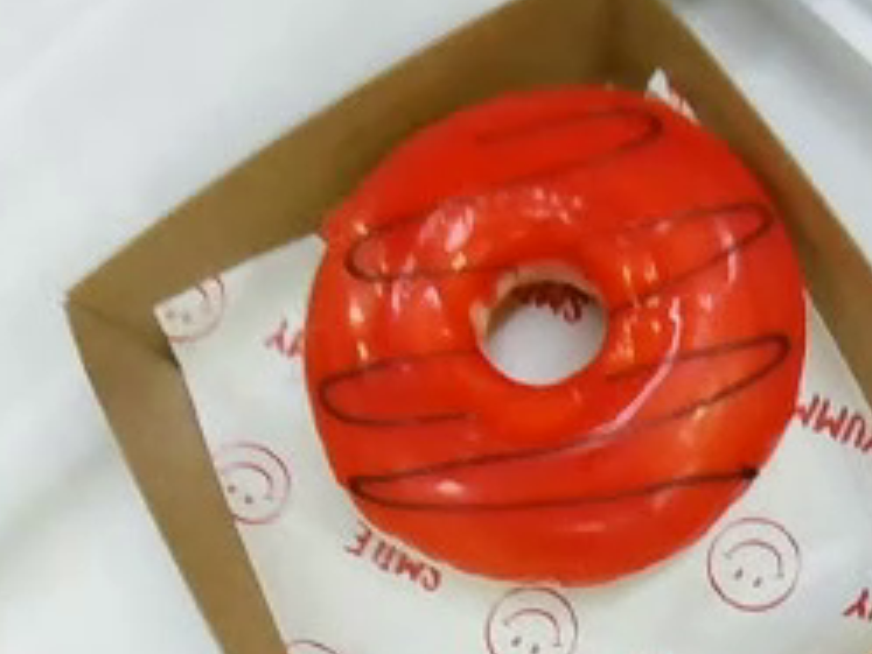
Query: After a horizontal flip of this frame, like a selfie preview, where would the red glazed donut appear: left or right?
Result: left
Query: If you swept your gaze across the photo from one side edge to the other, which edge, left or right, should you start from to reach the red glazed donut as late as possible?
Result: left
